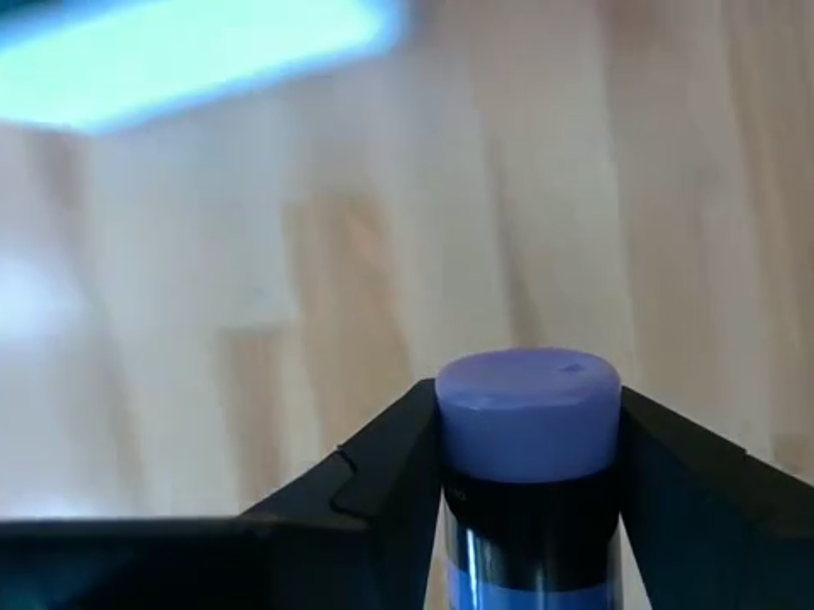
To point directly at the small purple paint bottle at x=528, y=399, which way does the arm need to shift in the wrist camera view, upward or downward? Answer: Up
